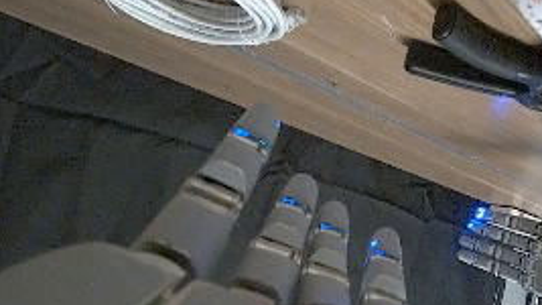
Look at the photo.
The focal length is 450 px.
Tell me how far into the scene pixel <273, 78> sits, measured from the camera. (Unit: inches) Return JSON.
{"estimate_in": 22.7}
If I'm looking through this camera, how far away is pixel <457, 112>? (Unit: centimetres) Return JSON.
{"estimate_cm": 46.8}
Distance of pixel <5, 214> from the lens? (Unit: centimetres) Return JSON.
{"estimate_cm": 78.3}
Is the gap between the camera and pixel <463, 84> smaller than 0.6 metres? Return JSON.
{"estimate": true}
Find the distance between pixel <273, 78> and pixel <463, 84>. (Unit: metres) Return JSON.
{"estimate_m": 0.283}
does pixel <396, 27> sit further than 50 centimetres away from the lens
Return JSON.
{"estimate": false}
